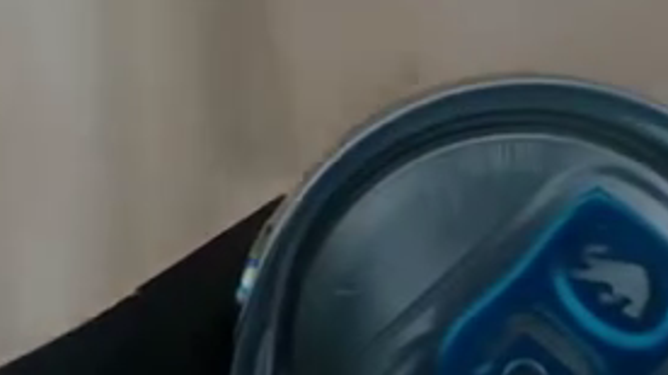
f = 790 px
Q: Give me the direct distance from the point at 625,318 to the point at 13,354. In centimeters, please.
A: 23.1 cm
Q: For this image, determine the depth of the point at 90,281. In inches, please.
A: 9.7 in
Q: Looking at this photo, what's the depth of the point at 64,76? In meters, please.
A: 0.246 m
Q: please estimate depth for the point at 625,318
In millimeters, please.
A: 62 mm
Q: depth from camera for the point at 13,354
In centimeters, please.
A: 25.6 cm
